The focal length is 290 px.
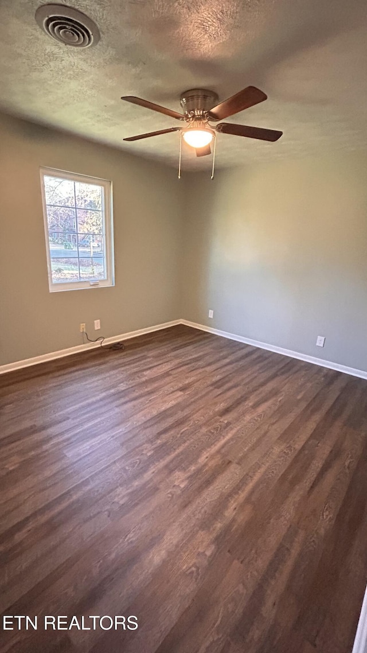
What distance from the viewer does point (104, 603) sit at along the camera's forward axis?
1.20 meters

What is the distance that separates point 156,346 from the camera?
3.97 m

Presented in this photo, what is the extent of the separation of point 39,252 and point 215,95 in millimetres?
2200

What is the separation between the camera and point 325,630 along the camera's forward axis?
3.76 ft

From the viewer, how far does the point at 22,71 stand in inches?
71.4

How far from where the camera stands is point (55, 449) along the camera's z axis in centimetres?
202

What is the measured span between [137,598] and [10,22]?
2684mm

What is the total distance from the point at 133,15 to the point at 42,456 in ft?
8.13

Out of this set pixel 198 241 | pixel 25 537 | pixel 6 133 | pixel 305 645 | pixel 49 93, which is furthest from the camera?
pixel 198 241

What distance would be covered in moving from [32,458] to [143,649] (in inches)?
49.0

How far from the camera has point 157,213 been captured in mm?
4168

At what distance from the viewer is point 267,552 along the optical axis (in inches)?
55.9

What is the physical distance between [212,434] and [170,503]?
69 centimetres

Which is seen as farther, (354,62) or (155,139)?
(155,139)

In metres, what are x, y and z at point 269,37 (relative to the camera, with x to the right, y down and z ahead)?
(0.42, -1.41, 1.42)

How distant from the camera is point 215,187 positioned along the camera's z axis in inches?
163

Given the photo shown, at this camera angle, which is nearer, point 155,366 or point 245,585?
point 245,585

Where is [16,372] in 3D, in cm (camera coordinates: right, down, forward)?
(-176, 48, 307)

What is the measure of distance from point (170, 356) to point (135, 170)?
2.43 meters

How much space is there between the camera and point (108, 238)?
371 cm

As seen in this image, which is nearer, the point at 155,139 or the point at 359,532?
the point at 359,532

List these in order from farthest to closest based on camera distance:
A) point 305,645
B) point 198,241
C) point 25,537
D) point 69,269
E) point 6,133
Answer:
point 198,241 > point 69,269 > point 6,133 > point 25,537 > point 305,645

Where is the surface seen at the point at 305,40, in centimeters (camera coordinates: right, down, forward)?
(60, -140, 142)
